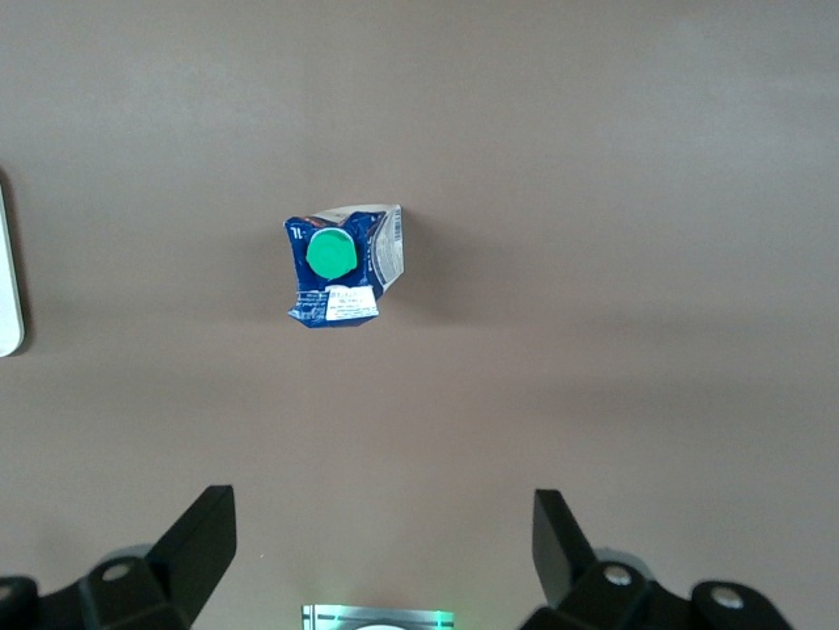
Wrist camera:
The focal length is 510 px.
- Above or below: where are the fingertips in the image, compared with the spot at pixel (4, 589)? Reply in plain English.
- The fingertips appear above the spot at pixel (4, 589) in the image.
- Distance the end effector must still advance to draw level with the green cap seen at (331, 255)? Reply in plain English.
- The fingertips would draw level with the green cap seen at (331, 255) after a forward move of 184 millimeters.
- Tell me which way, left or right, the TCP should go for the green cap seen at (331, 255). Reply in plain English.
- Aligning the TCP with the green cap seen at (331, 255) requires a shift to the left.
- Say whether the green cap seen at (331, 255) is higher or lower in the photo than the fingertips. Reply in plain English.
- The green cap seen at (331, 255) is higher in the photo.
